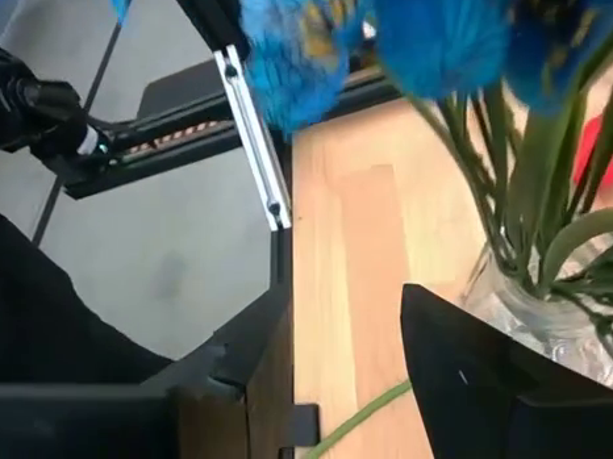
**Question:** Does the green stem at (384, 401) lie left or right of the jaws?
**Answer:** It's right for the green stem at (384, 401).

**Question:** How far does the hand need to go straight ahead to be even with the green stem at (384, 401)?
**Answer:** 11.5 cm.

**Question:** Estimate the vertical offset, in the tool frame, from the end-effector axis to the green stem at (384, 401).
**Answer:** The gripper should go 14.2 cm down.

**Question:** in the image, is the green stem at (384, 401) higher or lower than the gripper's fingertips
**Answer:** In the image, the green stem at (384, 401) appears lower than the gripper's fingertips.

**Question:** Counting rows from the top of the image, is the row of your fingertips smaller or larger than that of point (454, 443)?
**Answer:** The row number is smaller for the fingertips.

